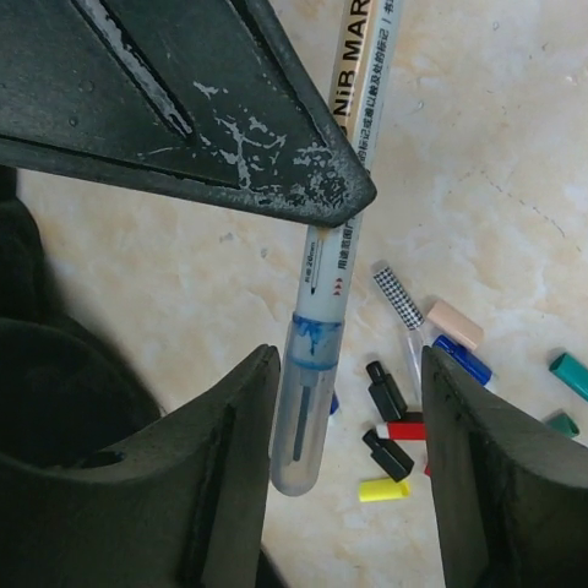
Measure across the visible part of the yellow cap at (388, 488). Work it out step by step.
Actual size ≈ 3.2 cm
Opposite edges: (360, 491), (410, 487)
Size in the image = √((410 - 360)² + (491 - 487)²) = 50 px
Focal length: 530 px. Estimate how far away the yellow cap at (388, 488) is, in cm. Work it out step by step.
Distance from the camera = focal length × actual size / size in the image = 530 × 3.2 / 50 = 33.9 cm
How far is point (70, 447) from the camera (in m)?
0.32
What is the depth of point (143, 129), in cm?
9.0
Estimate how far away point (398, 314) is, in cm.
27.8
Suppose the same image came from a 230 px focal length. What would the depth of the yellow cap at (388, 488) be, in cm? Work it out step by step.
Distance from the camera = focal length × actual size / size in the image = 230 × 3.2 / 50 = 14.7 cm
